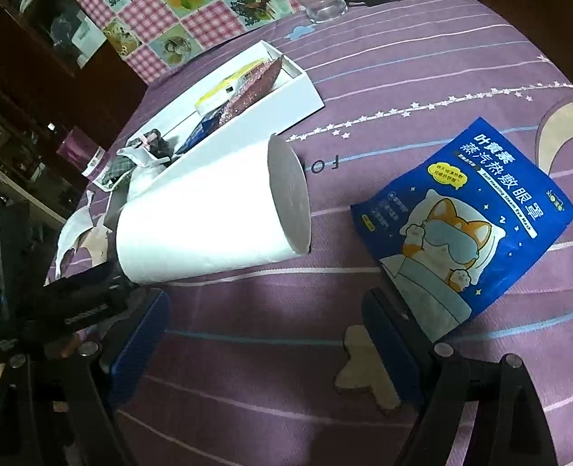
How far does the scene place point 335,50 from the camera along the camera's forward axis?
0.951 feet

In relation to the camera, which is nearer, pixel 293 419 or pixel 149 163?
pixel 293 419

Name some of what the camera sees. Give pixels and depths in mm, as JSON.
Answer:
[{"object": "tray", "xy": [249, 124], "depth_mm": 228}, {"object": "paper roll", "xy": [213, 214], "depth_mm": 151}, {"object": "blue eye-mask pouch", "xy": [466, 228], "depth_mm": 127}]

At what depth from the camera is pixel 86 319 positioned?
0.15m

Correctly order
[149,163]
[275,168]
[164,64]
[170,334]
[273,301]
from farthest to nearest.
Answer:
1. [164,64]
2. [149,163]
3. [170,334]
4. [273,301]
5. [275,168]

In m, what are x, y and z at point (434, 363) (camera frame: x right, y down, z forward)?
(0.044, 0.039, 0.067)

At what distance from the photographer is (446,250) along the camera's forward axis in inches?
5.07

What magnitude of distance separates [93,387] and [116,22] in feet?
2.56

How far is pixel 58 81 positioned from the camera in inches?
24.57

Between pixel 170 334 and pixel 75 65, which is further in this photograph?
pixel 75 65

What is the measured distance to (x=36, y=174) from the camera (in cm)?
168.3

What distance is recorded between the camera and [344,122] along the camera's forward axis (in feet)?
0.71

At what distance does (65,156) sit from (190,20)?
42.2 cm

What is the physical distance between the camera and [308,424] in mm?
120

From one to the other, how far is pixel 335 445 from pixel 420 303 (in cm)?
8.3

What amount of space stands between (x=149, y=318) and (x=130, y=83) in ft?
2.88

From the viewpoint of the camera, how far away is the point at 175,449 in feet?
0.45

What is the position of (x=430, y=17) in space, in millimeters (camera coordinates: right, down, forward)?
(196, -273, 241)
